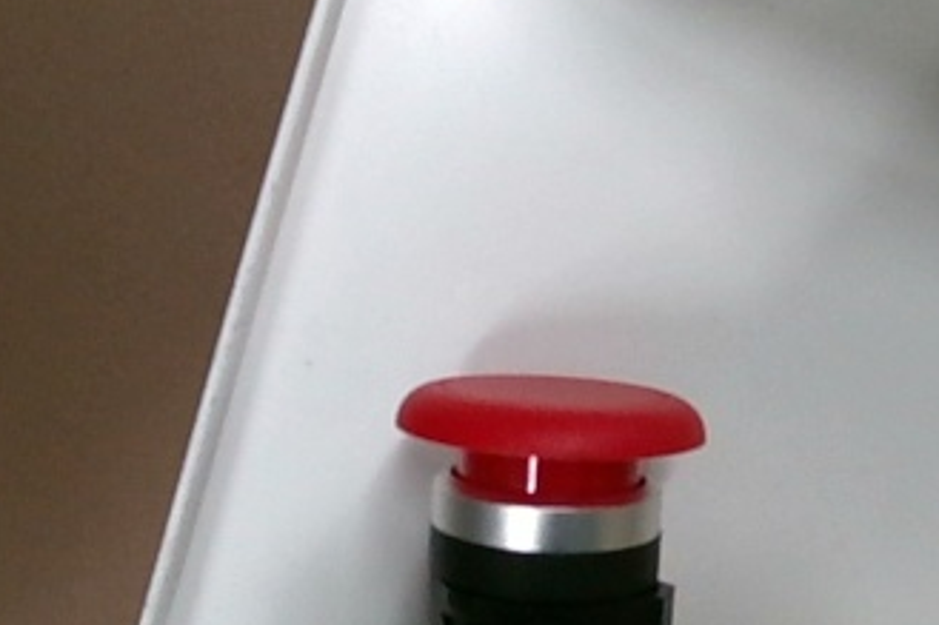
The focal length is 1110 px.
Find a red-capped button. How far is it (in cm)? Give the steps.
Location: (546, 438)
Endpoints: (405, 432), (693, 448)
Size in pixels = sqrt((693 - 405)**2 + (448 - 432)**2) = 288 px
True size ~ 3.5 cm
Depth = focal length * true size / size in pixels = 1110 * 3.5 / 288 = 13.5 cm
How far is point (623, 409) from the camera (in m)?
0.136
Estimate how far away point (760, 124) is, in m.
0.164
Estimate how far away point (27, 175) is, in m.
0.284
